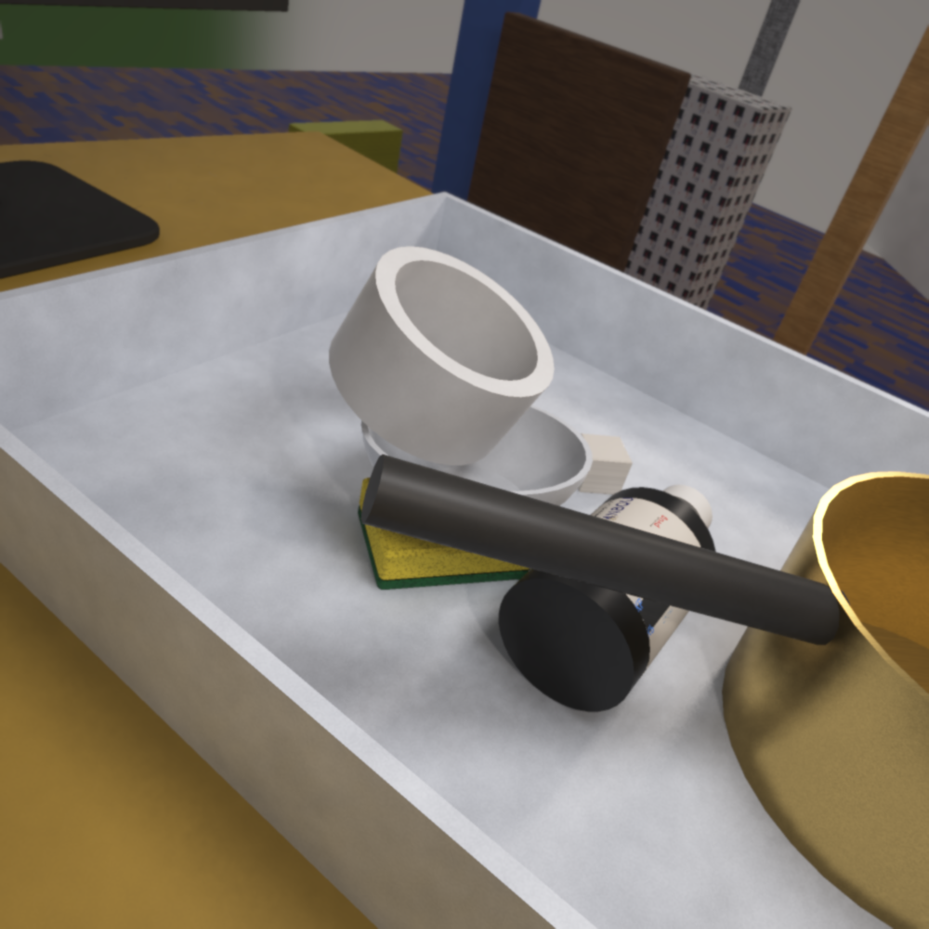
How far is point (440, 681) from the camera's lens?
324 millimetres

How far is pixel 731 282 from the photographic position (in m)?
3.582

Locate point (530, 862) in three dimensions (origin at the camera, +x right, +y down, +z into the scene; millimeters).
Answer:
(23, 140, 271)

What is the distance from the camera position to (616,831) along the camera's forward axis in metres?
0.286

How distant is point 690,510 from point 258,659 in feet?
0.683

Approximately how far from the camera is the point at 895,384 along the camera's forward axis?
3037mm

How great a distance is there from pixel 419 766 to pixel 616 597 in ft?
0.323

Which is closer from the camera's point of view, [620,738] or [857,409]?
[620,738]

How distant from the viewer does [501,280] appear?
595mm

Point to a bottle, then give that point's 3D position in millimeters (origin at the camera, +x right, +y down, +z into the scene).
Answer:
[595,624], at (50, 61, 295)

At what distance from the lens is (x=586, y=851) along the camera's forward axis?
278 mm

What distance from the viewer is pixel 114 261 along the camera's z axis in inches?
22.19

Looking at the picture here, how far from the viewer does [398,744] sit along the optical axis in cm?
29.7

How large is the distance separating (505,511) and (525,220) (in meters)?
1.759

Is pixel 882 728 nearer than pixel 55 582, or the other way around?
pixel 882 728

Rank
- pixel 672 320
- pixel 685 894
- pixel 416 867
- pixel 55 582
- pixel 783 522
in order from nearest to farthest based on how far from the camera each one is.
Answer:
pixel 416 867 < pixel 685 894 < pixel 55 582 < pixel 783 522 < pixel 672 320

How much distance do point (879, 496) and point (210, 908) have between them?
315 millimetres

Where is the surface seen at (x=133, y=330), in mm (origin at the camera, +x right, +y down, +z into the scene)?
(-181, -74, 422)
